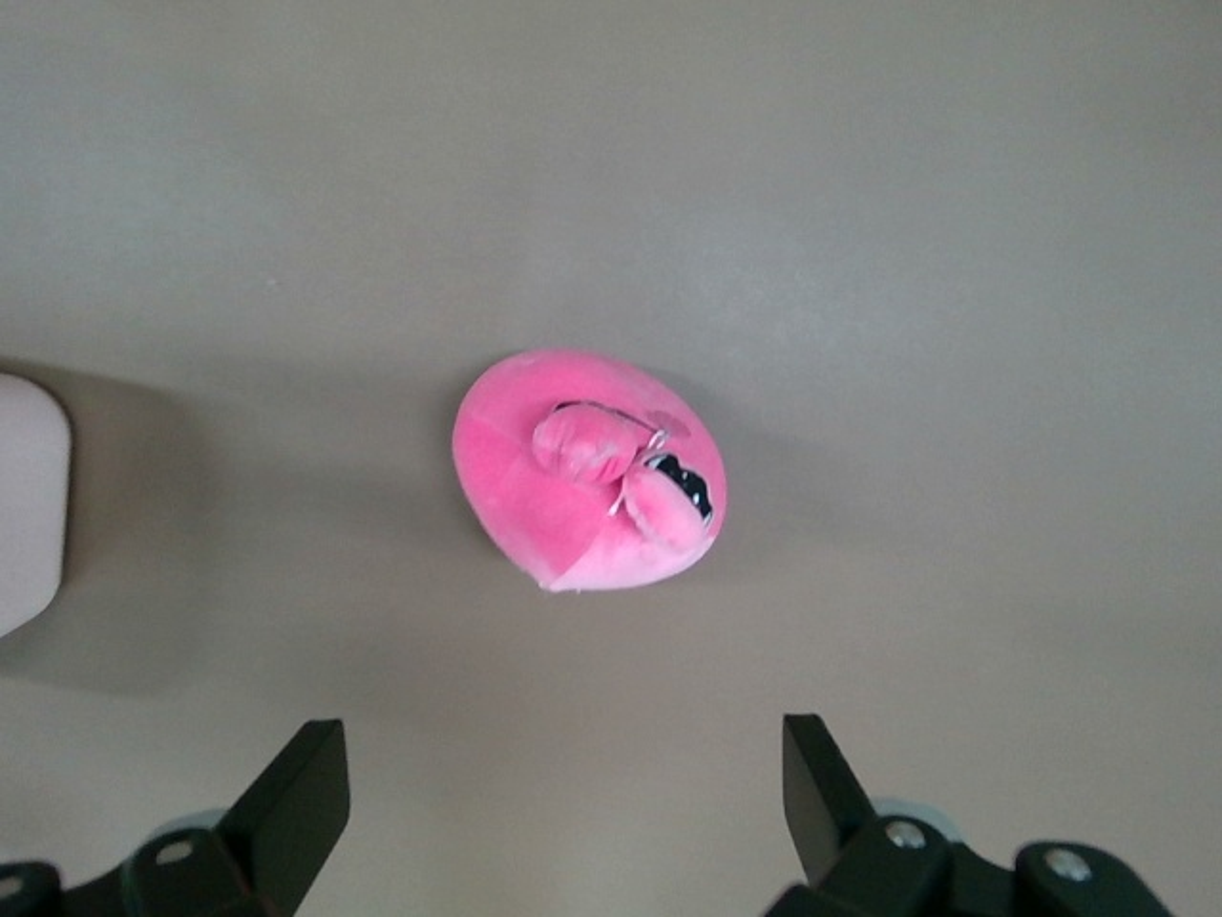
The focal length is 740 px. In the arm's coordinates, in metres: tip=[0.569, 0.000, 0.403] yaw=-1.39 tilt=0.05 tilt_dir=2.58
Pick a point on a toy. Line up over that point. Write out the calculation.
Toy: pixel (592, 476)
Going straight down, the gripper lands at: (606, 501)
Offset right in the picture ≈ -0.006 m
Offset up in the picture ≈ 0.017 m
Picture right, in the arm's axes = (cos(yaw), sin(yaw)) = (cos(-1.39), sin(-1.39)) = (0.180, -0.984)
Picture up, in the arm's axes = (-sin(yaw), cos(yaw)) = (0.984, 0.180)
Move = offset right * picture right + offset up * picture up = -0.006 * (0.180, -0.984) + 0.017 * (0.984, 0.180) = (0.016, 0.009) m
New position = tip + move = (0.569, 0.000) + (0.016, 0.009) = (0.585, 0.009) m
Length of the move = sqrt(0.016^2 + 0.009^2) = 0.018 m
Already lined up (within 0.02 m)? 0.018 < 0.02, so yes
